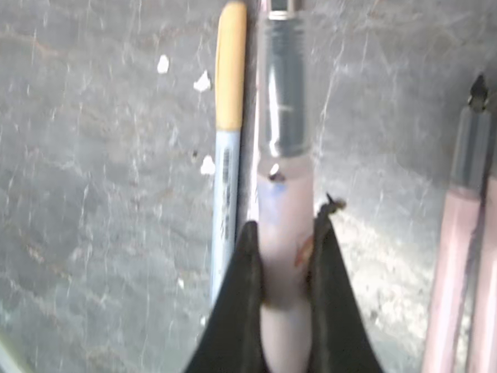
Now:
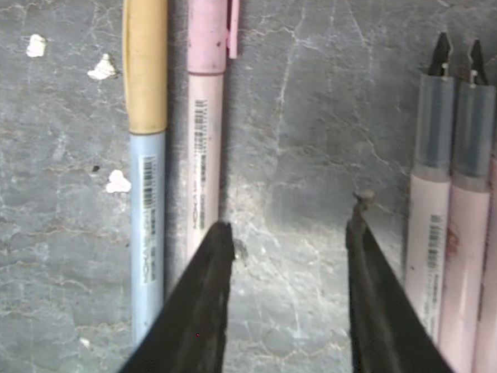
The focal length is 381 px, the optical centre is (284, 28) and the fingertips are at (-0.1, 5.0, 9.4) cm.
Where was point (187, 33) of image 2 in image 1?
[257, 60]
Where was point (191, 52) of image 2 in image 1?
[258, 74]
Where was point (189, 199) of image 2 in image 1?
[253, 184]
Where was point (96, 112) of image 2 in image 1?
[197, 113]
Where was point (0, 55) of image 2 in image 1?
[142, 69]
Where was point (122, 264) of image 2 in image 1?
[207, 227]
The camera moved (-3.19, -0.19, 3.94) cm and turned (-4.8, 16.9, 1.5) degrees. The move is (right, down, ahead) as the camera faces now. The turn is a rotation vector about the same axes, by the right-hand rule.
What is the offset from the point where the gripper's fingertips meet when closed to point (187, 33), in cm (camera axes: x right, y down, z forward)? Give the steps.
Same point in image 1: (257, 60)
Lens distortion: small
Corrected for the turn = (257, 60) rotated by (4.8, -16.9, -1.5) degrees = (139, 31)
Parallax in x = 139 - 187 = -48 px
Pixels from centre = 139 - 284 = -145 px
Depth = (focal length * move right - pixels from centre * move ahead) / parallax = (381 * (-3.19) - (-145) * 3.94) / (-48) = (-1215.39 - (-571.3)) / (-48) = -644.09 / (-48) = 13.4 cm
Right of the camera = (x - centre x) * depth / focal length = (187 - 284) * 13.4 / 381 = -3.4 cm
Down from the camera = (y - centre y) * depth / focal length = (33 - 28) * 13.4 / 381 = 0.2 cm
From the fingertips = (right, down, depth) - fingertips = (-3.4, 0.2, 13.4) - (-0.1, 5.0, 9.4) = (-3.3, -4.8, 4.0) cm
Would the fingertips close on that exact spot? no
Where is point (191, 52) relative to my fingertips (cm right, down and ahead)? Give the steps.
Same point in image 1: (258, 74)
Lens distortion: small
Corrected for the turn = (258, 74) rotated by (4.8, -16.9, -1.5) degrees = (141, 46)
Parallax in x = 141 - 191 = -50 px
Pixels from centre = 141 - 284 = -143 px
Depth = (focal length * move right - pixels from centre * move ahead) / parallax = (381 * (-3.19) - (-143) * 3.94) / (-50) = (-1215.39 - (-563.42)) / (-50) = -651.97 / (-50) = 13.0 cm
Right of the camera = (x - centre x) * depth / focal length = (191 - 284) * 13.0 / 381 = -3.2 cm
Down from the camera = (y - centre y) * depth / focal length = (52 - 28) * 13.0 / 381 = 0.8 cm
From the fingertips = (right, down, depth) - fingertips = (-3.2, 0.8, 13.0) - (-0.1, 5.0, 9.4) = (-3.1, -4.2, 3.6) cm
Would the fingertips close on that exact spot? no
